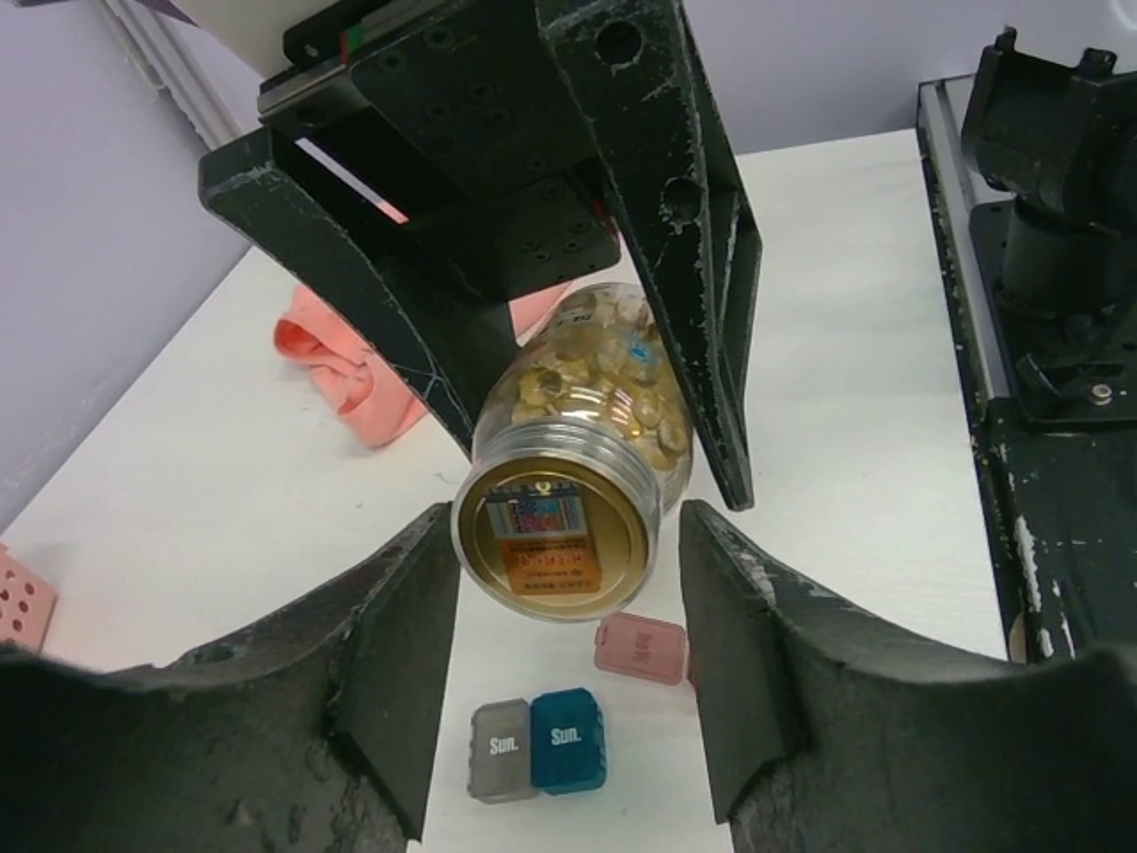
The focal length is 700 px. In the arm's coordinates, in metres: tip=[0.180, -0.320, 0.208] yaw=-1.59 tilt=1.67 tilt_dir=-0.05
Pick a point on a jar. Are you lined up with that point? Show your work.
Jar: at (581, 434)
Where the gripper would land if it went straight down: (723, 797)
Error right in the image ~ 0.011 m (measured parallel to the ground, though from here the point appears left of the landing spot)
Error up in the image ~ -0.002 m
Image right, in the arm's axes = (cos(yaw), sin(yaw)) = (cos(-1.59), sin(-1.59)) = (-0.019, -1.000)
Image up, in the arm's axes = (-sin(yaw), cos(yaw)) = (1.000, -0.019)
Move = error right * image right + error up * image up = 0.011 * (-0.019, -1.000) + (-0.002) * (1.000, -0.019) = (-0.002, -0.011) m
Target = tip + move = (0.180, -0.320) + (-0.002, -0.011) = (0.178, -0.331) m
Distance to move = sqrt((-0.002)**2 + (-0.011)**2) = 0.011 m
Lined up (within 0.02 m)? 0.011 < 0.02, so yes
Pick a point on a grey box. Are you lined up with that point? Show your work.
Grey box: at (500, 741)
Where the gripper would land if it went straight down: (723, 797)
Error right in the image ~ -0.088 m
Error up in the image ~ 0.024 m
Image right, in the arm's axes = (cos(yaw), sin(yaw)) = (cos(-1.59), sin(-1.59)) = (-0.019, -1.000)
Image up, in the arm's axes = (-sin(yaw), cos(yaw)) = (1.000, -0.019)
Move = error right * image right + error up * image up = -0.088 * (-0.019, -1.000) + 0.024 * (1.000, -0.019) = (0.026, 0.088) m
Target = tip + move = (0.180, -0.320) + (0.026, 0.088) = (0.206, -0.232) m
Distance to move = sqrt(0.026**2 + 0.088**2) = 0.092 m
Lined up (within 0.02 m)? 0.092 >= 0.02, so no
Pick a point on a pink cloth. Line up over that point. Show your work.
Pink cloth: at (365, 391)
Where the gripper would land if it went straight down: (723, 797)
Error right in the image ~ -0.200 m
Error up in the image ~ 0.269 m
Image right, in the arm's axes = (cos(yaw), sin(yaw)) = (cos(-1.59), sin(-1.59)) = (-0.019, -1.000)
Image up, in the arm's axes = (-sin(yaw), cos(yaw)) = (1.000, -0.019)
Move = error right * image right + error up * image up = -0.200 * (-0.019, -1.000) + 0.269 * (1.000, -0.019) = (0.273, 0.195) m
Target = tip + move = (0.180, -0.320) + (0.273, 0.195) = (0.453, -0.125) m
Distance to move = sqrt(0.273**2 + 0.195**2) = 0.335 m
Already lined up (within 0.02 m)? 0.335 >= 0.02, so no
